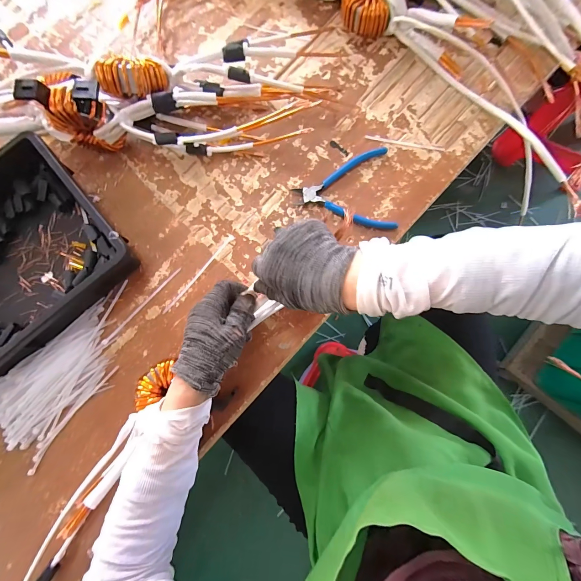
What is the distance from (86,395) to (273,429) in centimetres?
31.8

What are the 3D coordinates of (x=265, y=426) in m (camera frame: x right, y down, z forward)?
(-0.049, 0.262, 0.548)

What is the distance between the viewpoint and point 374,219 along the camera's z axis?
0.401 m

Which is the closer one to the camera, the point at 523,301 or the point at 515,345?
the point at 523,301

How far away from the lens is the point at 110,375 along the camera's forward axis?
39.3 centimetres

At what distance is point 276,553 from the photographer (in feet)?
3.217

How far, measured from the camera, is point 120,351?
1.315 feet

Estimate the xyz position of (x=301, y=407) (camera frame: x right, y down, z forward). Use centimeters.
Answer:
(2.0, 20.5, 50.0)

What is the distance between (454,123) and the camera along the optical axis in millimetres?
416

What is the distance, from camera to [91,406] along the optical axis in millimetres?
389

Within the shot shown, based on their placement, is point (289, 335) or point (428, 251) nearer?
point (428, 251)

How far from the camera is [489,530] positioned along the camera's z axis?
0.764 feet

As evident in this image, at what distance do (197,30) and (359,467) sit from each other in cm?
73.6

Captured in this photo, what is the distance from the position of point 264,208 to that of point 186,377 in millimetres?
255

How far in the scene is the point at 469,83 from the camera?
0.428 m

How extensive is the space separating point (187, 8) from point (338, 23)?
0.840ft

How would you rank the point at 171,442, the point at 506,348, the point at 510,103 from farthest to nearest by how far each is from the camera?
the point at 506,348 > the point at 510,103 > the point at 171,442

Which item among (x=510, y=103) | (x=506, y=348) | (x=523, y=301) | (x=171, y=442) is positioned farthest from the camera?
(x=506, y=348)

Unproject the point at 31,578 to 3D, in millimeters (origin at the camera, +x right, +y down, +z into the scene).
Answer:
(-305, 338, 335)

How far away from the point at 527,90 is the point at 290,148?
349 millimetres

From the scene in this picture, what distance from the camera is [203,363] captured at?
0.936ft

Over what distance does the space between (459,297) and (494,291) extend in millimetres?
23

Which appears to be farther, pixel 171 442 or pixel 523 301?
pixel 171 442
